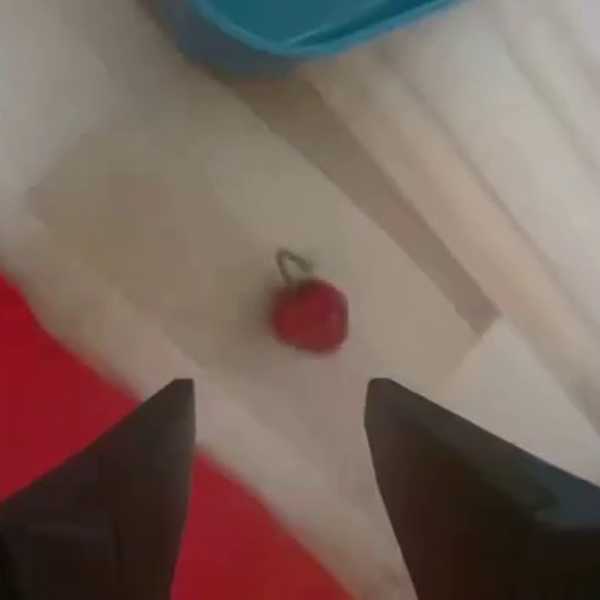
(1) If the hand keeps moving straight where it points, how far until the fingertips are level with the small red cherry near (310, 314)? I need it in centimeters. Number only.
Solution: 6.8
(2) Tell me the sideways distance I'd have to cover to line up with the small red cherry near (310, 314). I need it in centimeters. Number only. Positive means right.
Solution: 1.3
